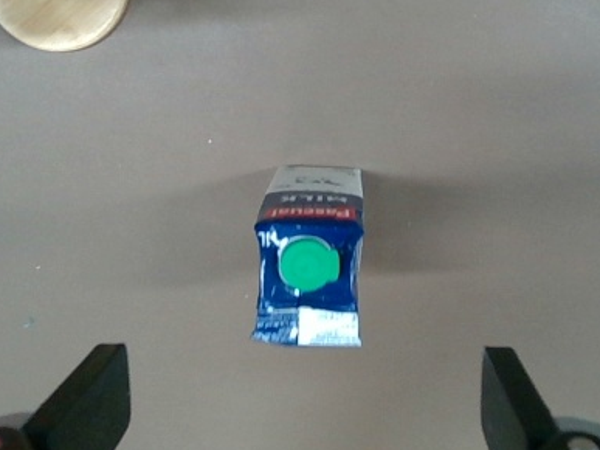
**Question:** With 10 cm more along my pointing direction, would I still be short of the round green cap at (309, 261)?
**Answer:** yes

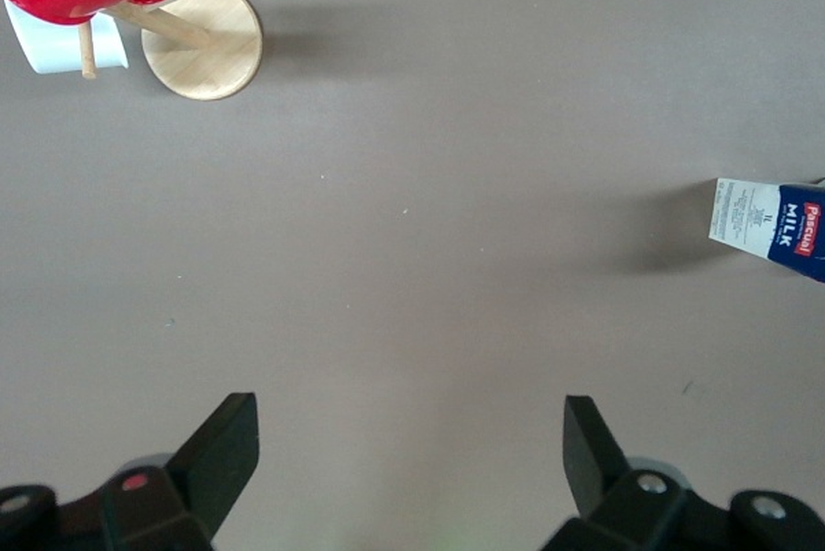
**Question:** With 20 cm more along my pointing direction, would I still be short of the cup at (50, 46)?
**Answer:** yes

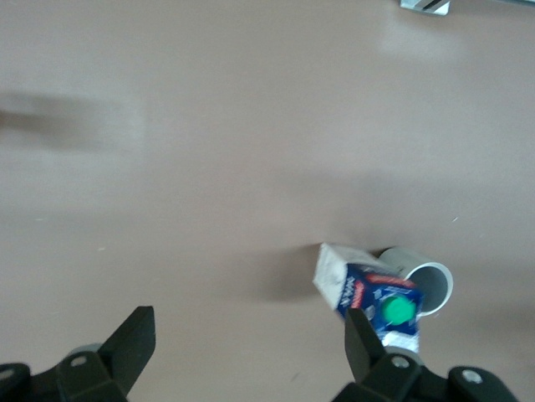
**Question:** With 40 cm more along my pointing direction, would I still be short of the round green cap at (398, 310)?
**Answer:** no

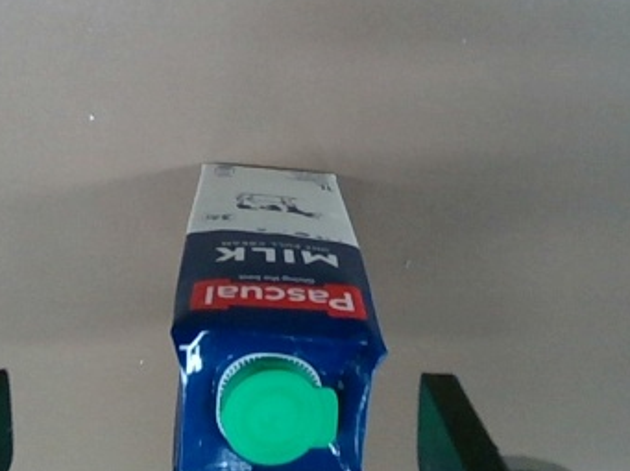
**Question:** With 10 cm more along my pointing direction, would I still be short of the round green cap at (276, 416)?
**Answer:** no

